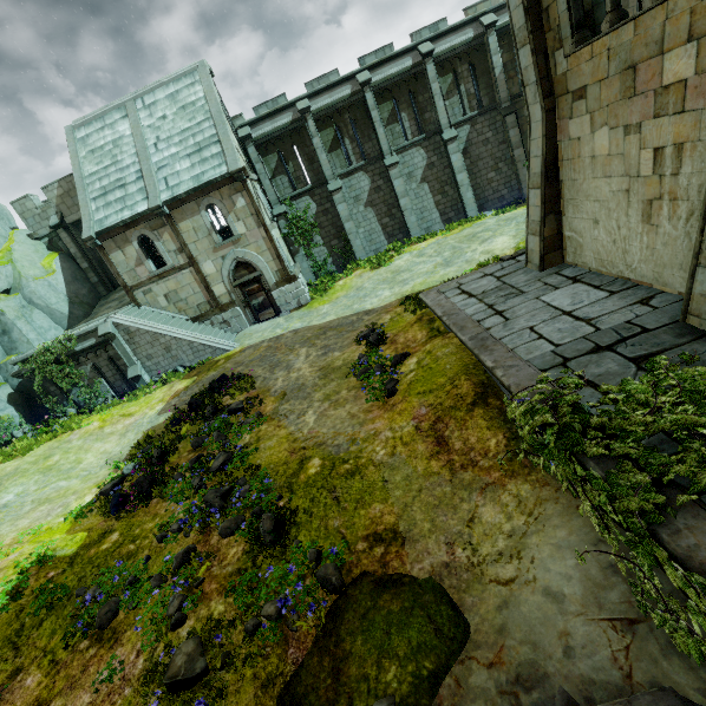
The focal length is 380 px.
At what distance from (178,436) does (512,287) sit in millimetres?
10777

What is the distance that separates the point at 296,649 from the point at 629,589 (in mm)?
4024

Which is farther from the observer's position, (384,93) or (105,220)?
(384,93)

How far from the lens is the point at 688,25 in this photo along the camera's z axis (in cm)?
520

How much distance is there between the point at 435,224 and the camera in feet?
79.3

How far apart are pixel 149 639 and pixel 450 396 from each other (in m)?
6.63

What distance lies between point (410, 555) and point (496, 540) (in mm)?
1247

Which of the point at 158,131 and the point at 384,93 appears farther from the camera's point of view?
the point at 384,93

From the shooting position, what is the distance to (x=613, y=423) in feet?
15.3

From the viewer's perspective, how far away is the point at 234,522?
7391mm

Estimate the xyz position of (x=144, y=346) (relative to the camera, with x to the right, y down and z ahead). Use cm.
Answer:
(-1039, -35, 1873)

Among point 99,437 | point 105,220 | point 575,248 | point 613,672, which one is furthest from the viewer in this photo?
point 105,220

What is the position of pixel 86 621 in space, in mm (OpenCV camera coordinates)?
(-4768, 4799, 6820)

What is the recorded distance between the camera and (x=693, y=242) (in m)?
6.05

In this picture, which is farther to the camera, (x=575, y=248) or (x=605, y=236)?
(x=575, y=248)

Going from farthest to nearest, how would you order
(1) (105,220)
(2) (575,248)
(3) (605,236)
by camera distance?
(1) (105,220), (2) (575,248), (3) (605,236)

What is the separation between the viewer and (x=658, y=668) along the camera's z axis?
11.1 feet

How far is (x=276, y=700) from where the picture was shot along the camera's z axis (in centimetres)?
462

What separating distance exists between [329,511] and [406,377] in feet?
12.6

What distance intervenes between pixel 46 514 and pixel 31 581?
3.60 meters

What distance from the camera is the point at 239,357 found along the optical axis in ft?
57.9

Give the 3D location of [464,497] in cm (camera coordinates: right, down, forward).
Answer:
(177, 229, 607)

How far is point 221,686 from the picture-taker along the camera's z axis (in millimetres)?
5019
